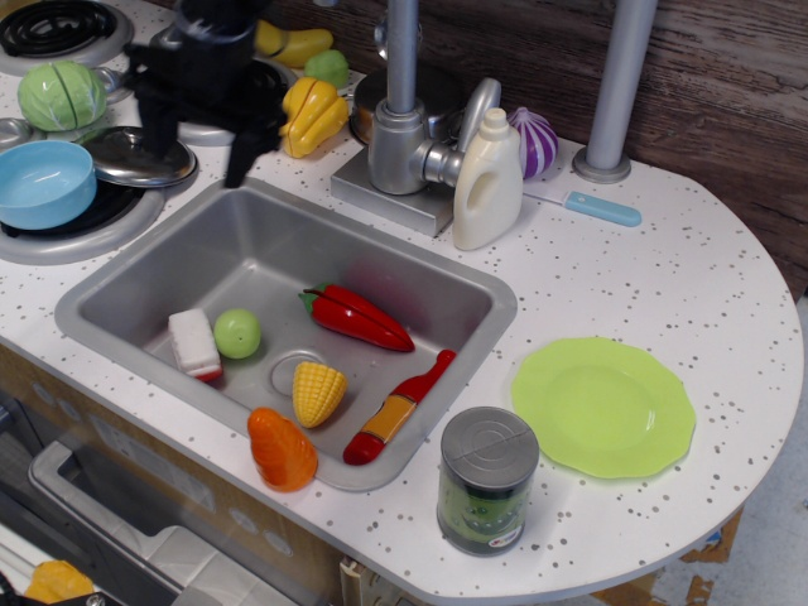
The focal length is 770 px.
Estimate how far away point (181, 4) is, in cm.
40.8
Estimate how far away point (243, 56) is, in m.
0.44
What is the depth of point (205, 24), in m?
0.40
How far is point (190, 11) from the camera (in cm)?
40.3
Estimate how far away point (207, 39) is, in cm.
40.0
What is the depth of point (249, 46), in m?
0.45
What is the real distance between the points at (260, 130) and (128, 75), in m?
0.09
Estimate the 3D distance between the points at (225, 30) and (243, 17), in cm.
1.4
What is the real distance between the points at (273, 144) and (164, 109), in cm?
7.2
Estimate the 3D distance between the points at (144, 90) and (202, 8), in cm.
7.5
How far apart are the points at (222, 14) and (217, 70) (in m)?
0.04
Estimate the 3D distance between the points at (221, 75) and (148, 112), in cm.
6.2
